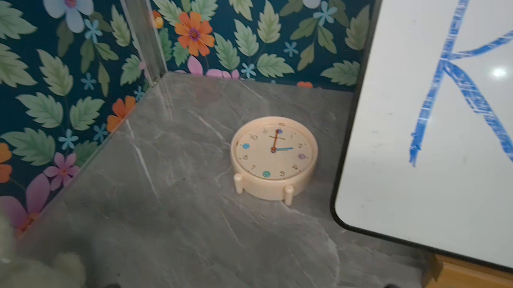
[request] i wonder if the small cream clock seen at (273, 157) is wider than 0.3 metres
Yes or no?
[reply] no
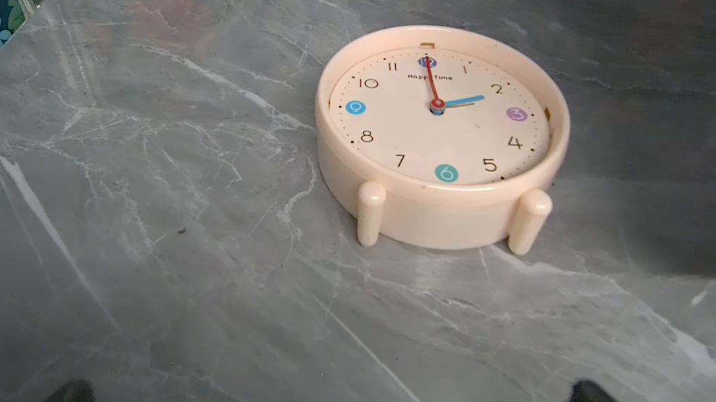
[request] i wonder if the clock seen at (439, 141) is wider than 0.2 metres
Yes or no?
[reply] no
